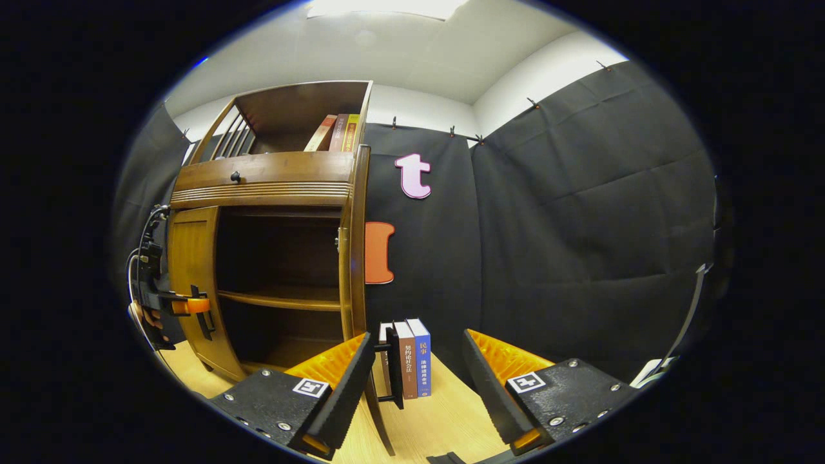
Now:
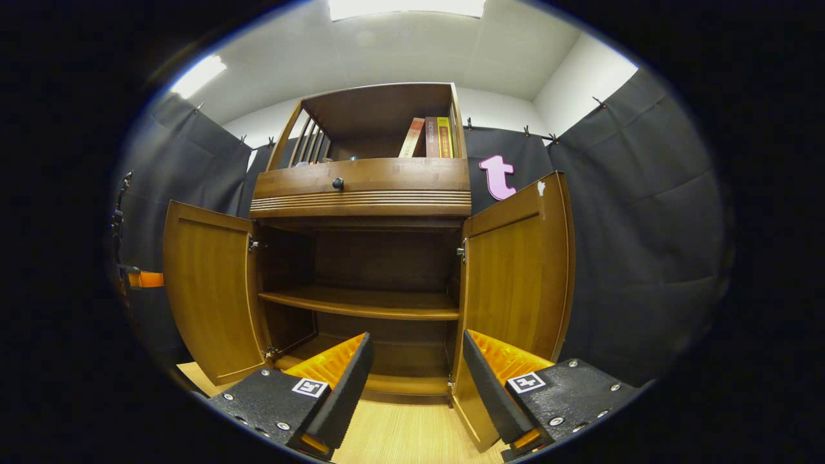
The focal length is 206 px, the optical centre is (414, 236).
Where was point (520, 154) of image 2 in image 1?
[440, 153]
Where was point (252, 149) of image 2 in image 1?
[191, 143]
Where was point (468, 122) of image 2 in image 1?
[393, 121]
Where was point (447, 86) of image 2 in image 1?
[365, 84]
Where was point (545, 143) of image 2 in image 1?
[470, 143]
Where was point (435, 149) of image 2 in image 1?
[339, 144]
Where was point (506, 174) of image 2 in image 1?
[422, 172]
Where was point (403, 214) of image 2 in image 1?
[283, 204]
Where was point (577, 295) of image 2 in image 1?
[495, 291]
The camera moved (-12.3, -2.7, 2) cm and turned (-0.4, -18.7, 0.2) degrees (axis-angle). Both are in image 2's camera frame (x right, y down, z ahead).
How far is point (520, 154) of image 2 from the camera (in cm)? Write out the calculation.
In image 1: (440, 153)
Lens distortion: too large to triangulate
Depth by eye ≈ 103.0 cm
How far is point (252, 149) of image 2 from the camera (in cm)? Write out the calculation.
In image 1: (191, 143)
Lens distortion: too large to triangulate
Depth by eye ≈ 97.4 cm
